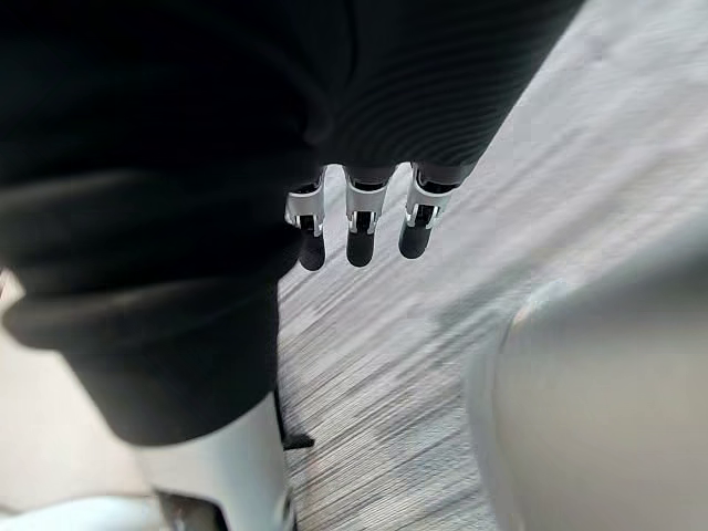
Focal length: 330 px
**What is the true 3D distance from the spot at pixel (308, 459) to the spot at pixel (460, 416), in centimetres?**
Approx. 33.8 centimetres

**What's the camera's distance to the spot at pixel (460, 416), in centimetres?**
Approx. 55.1 centimetres

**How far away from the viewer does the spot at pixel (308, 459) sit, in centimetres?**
Approx. 69.5 centimetres

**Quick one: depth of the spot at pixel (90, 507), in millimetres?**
Approx. 403 millimetres

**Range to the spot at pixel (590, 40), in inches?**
Approx. 21.3 inches

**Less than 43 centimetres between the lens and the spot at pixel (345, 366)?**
No

